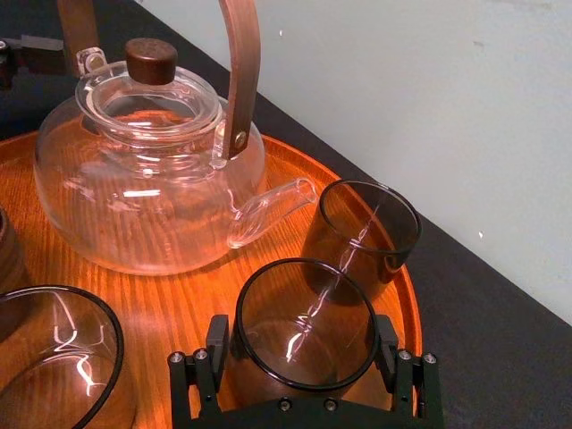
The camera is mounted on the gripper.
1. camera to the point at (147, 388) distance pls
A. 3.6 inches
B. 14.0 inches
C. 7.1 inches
C
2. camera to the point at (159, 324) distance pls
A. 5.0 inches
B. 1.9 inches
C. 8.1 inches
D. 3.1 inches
C
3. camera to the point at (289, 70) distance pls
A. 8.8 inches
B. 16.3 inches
B
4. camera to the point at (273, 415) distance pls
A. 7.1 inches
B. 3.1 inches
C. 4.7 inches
C
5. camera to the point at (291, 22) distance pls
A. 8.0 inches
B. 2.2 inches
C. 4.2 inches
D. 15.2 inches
D
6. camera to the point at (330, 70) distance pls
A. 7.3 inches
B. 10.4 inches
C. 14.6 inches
C
